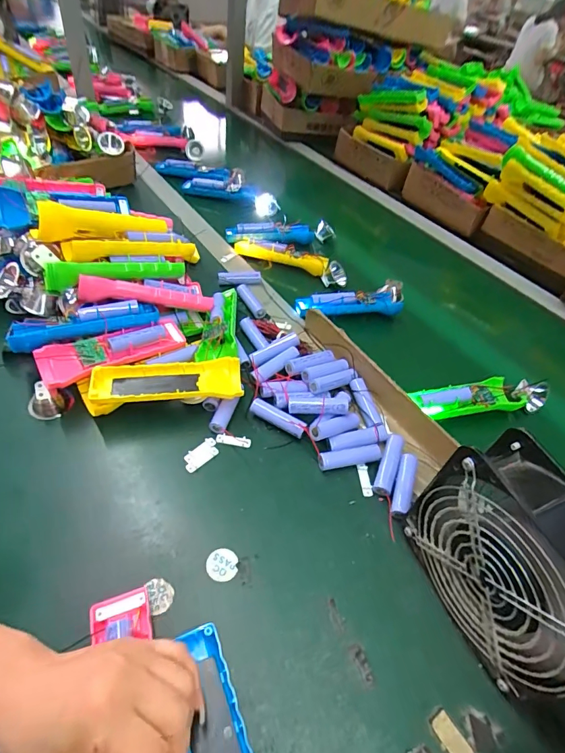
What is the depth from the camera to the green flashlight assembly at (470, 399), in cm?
50.3
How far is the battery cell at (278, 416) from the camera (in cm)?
45.5
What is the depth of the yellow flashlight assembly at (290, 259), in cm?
67.8
